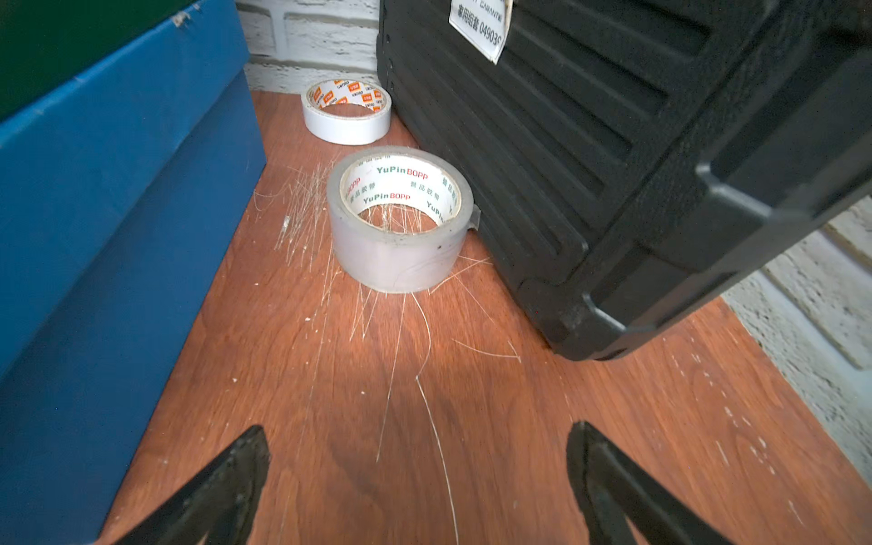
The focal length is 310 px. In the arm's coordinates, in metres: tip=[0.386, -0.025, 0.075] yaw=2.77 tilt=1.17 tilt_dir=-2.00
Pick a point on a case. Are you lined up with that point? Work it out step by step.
Case: pixel (589, 141)
Spot straight below the gripper: (407, 478)
Error right in the picture: about 0.063 m
Error up in the picture: about 0.100 m
Picture right, in the arm's axes = (cos(yaw), sin(yaw)) = (cos(2.77), sin(2.77)) = (-0.932, 0.363)
Picture up, in the arm's axes = (-sin(yaw), cos(yaw)) = (-0.363, -0.932)
Move = error right * picture right + error up * picture up = 0.063 * (-0.932, 0.363) + 0.100 * (-0.363, -0.932) = (-0.095, -0.070) m
Goal = tip + move = (0.386, -0.025) + (-0.095, -0.070) = (0.291, -0.095) m
Distance to move = sqrt((-0.095)^2 + (-0.070)^2) = 0.118 m
Lined up (within 0.02 m)? 0.118 >= 0.02, so no
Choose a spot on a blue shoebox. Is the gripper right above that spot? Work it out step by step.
Blue shoebox: pixel (119, 212)
Spot straight below the gripper: (407, 478)
Error right in the picture: about -0.120 m
Error up in the picture: about 0.066 m
Picture right, in the arm's axes = (cos(yaw), sin(yaw)) = (cos(2.77), sin(2.77)) = (-0.932, 0.363)
Picture up, in the arm's axes = (-sin(yaw), cos(yaw)) = (-0.363, -0.932)
Move = error right * picture right + error up * picture up = -0.120 * (-0.932, 0.363) + 0.066 * (-0.363, -0.932) = (0.088, -0.105) m
Goal = tip + move = (0.386, -0.025) + (0.088, -0.105) = (0.474, -0.130) m
Distance to move = sqrt(0.088^2 + (-0.105)^2) = 0.137 m
Lined up (within 0.02 m)? 0.137 >= 0.02, so no
